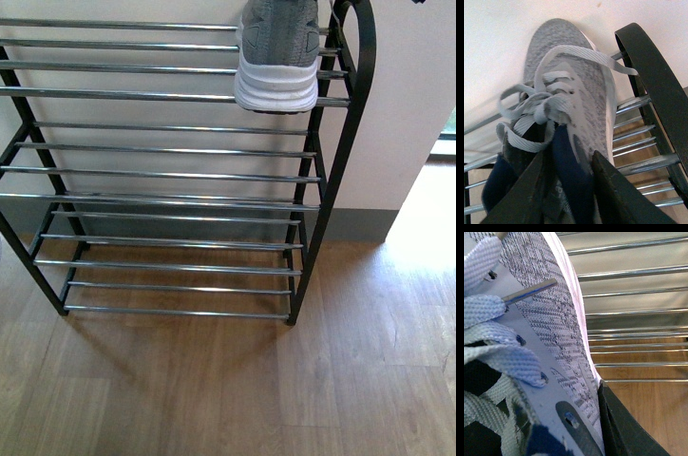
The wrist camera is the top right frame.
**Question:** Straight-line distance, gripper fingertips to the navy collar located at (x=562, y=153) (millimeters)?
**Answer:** roughly 20 millimeters

